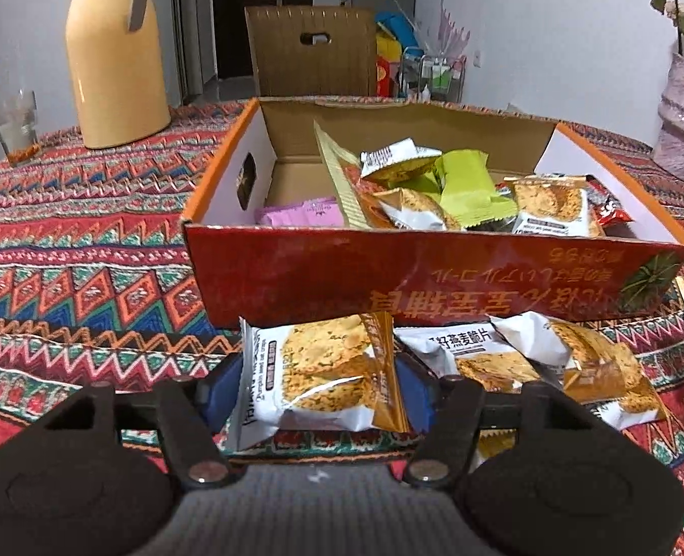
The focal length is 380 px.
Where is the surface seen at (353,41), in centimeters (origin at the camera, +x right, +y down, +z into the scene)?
(4.4, -71.0, 97.9)

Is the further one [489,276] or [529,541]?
[489,276]

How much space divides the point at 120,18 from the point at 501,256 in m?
0.488

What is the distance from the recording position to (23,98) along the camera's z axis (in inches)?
14.56

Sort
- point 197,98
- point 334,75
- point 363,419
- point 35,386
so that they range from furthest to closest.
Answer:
point 197,98 → point 334,75 → point 35,386 → point 363,419

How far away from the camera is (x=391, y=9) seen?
7.743ft

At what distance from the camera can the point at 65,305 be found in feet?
0.680

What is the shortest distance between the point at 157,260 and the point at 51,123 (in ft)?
10.115

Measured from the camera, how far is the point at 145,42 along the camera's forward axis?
37.4 cm

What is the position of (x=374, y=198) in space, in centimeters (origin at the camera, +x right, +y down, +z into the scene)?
(2.0, -4.7, 22.1)

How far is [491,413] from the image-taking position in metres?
0.089

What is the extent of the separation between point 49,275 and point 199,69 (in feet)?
13.334

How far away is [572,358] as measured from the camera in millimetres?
149

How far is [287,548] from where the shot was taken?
0.042 meters

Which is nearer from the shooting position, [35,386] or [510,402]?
[510,402]

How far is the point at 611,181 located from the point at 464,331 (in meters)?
0.221

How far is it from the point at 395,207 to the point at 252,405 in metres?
0.136

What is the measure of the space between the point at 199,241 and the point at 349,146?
0.796 feet

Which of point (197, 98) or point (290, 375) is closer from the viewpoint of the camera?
point (290, 375)

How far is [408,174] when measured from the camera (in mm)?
280

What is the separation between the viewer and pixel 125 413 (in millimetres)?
84

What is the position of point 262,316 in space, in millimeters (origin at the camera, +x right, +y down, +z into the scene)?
(-42, 20, 198)

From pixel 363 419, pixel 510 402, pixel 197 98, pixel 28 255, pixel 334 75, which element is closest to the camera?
pixel 510 402
